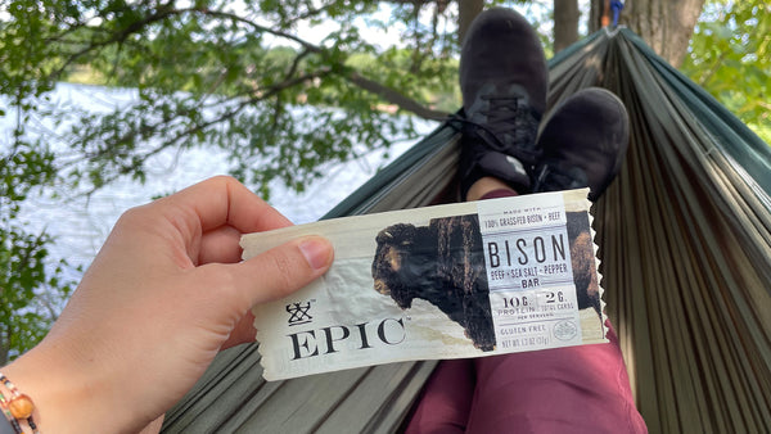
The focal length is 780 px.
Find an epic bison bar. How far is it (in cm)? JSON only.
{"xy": [437, 286], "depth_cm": 34.0}
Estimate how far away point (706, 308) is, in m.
0.441
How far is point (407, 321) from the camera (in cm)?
34.1
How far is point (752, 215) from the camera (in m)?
0.406
